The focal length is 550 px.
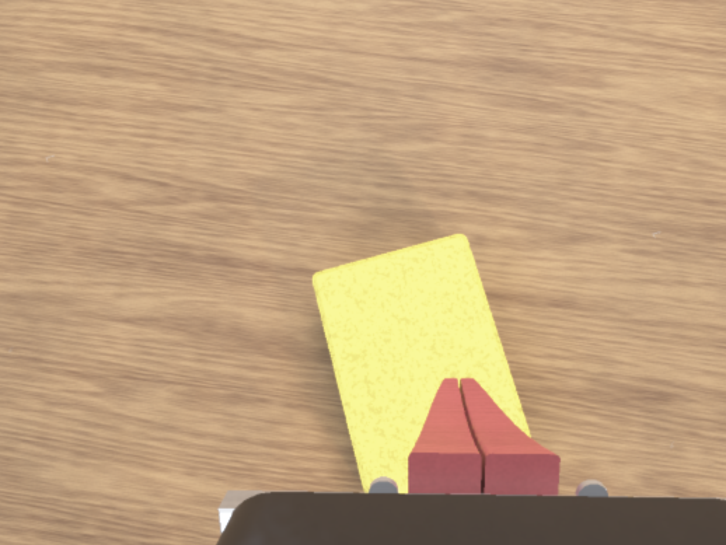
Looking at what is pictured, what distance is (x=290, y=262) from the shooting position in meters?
0.249

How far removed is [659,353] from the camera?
22.7 cm

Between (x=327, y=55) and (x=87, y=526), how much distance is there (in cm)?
23.5

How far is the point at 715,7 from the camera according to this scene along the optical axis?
263 mm

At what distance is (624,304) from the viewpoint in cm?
23.3

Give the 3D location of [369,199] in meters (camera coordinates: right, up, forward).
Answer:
(0.003, 0.034, 0.254)

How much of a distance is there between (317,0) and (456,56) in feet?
0.254

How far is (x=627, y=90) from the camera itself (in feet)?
0.842

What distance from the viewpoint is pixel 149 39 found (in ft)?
0.926

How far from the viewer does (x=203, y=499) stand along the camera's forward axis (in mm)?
229

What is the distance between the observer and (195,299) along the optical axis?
0.816 feet

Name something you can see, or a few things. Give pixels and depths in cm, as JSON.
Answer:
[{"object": "sponge", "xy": [408, 345], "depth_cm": 20.7}]

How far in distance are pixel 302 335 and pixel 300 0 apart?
0.561 ft

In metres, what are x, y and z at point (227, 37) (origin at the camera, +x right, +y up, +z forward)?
(-0.068, 0.118, 0.279)
